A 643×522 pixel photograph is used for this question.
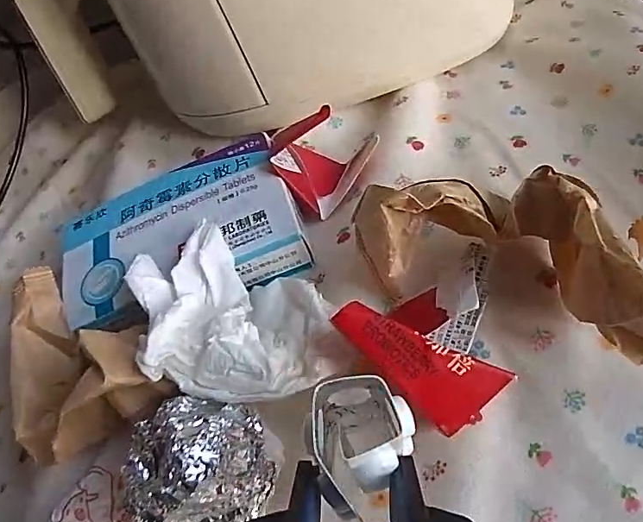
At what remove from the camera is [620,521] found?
0.117m

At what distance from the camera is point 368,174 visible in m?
0.224

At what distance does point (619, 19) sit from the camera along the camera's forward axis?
0.764 ft

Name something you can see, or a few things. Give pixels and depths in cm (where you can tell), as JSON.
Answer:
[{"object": "crushed clear plastic cup", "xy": [355, 426]}, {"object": "foil ball", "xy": [196, 470], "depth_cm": 13.1}, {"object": "blue medicine box", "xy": [177, 237], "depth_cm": 20.7}, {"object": "red packet", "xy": [420, 358], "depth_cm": 13.7}]

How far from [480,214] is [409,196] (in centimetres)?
2.4

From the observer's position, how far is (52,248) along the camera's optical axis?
287 mm

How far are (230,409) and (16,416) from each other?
89mm

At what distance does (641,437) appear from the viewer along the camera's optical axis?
0.425ft

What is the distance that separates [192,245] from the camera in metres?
0.191

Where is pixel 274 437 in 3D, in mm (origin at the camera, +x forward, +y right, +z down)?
(165, -16, 57)

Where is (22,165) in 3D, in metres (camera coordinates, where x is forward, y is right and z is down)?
(0.360, -0.229, -0.081)

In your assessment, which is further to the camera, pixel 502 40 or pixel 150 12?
pixel 502 40

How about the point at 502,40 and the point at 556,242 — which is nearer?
the point at 556,242

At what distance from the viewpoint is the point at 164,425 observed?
14.3cm

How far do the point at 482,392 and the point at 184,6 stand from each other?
19.1 cm

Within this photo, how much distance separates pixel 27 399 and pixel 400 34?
221mm

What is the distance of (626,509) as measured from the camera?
0.119 m

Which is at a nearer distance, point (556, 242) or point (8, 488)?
point (556, 242)
